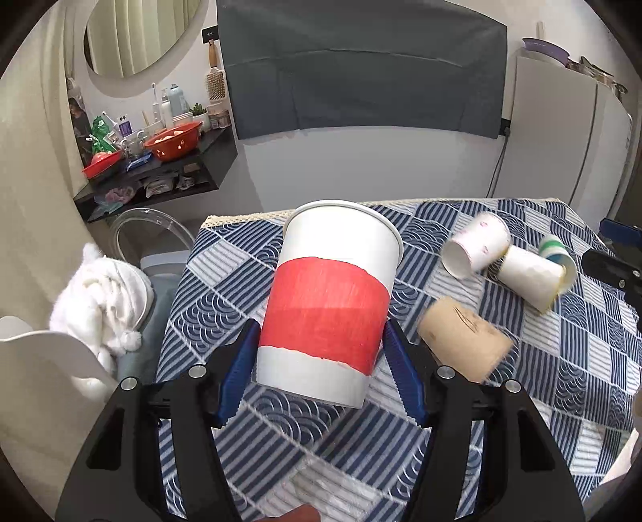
Taking depth into account, the surface at (336,427) and the red cup at (327,309) are 15 centimeters apart.
The camera sees the red cup at (327,309) at a depth of 10 centimeters.
Looking through the camera, the surface at (329,275) is about 11 centimeters away.
Looking through the camera, the surface at (263,366) is about 10 centimeters away.
The distance from the camera to the surface at (430,372) comes out to 8 centimeters.
Measured point to point, the surface at (390,211) and the surface at (210,392) are 40 centimeters apart.
The offset in depth of the surface at (390,211) relative to the surface at (336,427) is 23 centimeters.
